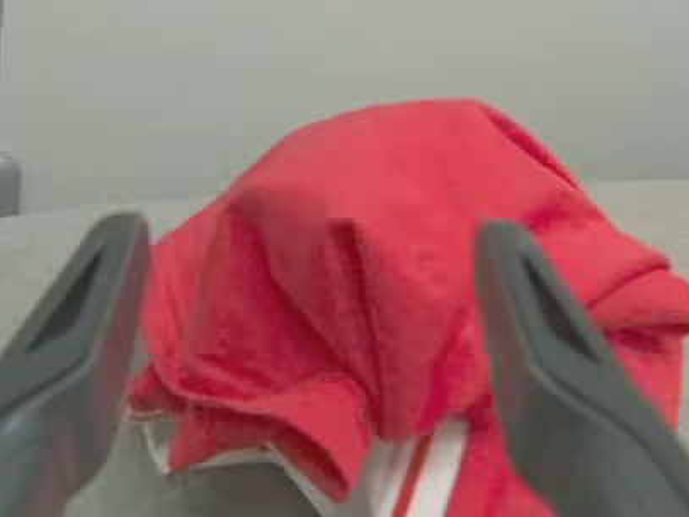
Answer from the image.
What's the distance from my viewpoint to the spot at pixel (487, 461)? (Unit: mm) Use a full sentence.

Relative to the camera, the spot at pixel (487, 461) sits at a depth of 201 mm.

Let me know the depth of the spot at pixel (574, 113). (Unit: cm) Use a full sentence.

The depth of the spot at pixel (574, 113) is 96.6 cm.

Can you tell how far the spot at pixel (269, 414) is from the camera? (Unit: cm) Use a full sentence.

The spot at pixel (269, 414) has a depth from the camera of 18.2 cm.

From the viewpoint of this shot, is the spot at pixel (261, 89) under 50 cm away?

no

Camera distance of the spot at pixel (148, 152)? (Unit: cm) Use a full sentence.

From where the picture was taken, the spot at pixel (148, 152) is about 70.4 cm away.

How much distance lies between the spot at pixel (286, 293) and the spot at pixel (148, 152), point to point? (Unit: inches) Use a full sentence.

Between the spot at pixel (286, 293) and the spot at pixel (148, 152), the distance is 21.4 in.

